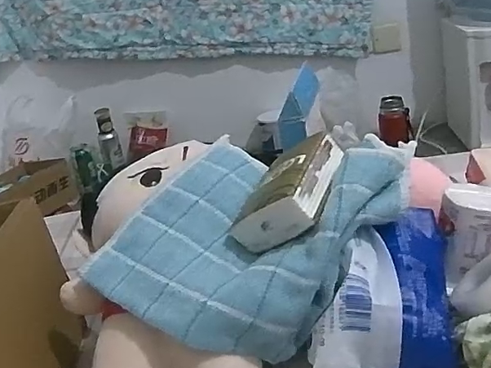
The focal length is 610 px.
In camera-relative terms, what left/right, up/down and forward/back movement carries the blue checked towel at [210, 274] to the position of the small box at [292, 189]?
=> right: 4.8 cm, up: 4.9 cm, back: 0.8 cm
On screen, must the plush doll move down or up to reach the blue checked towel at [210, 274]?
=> up
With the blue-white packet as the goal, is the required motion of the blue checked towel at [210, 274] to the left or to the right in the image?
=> right
